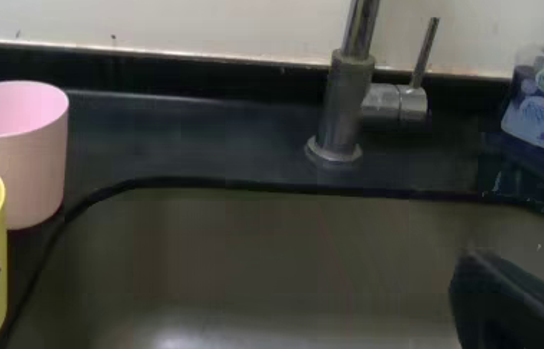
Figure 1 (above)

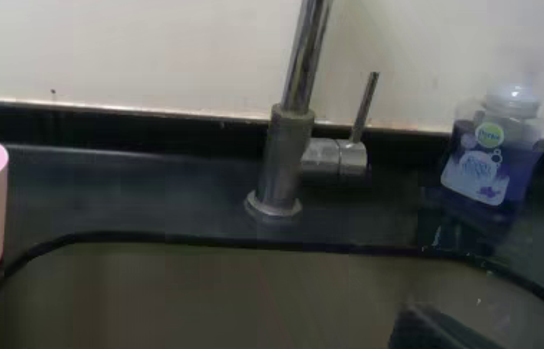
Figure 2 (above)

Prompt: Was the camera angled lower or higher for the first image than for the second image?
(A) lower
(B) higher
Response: A

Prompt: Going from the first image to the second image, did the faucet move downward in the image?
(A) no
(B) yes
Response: B

